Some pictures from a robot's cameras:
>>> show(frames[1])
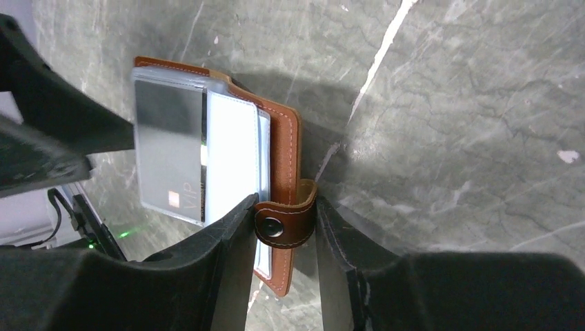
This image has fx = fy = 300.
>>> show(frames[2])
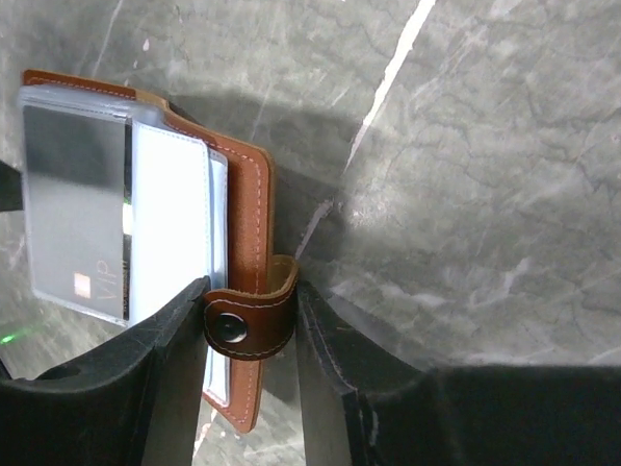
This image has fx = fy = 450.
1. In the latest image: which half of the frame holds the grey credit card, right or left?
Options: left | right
left
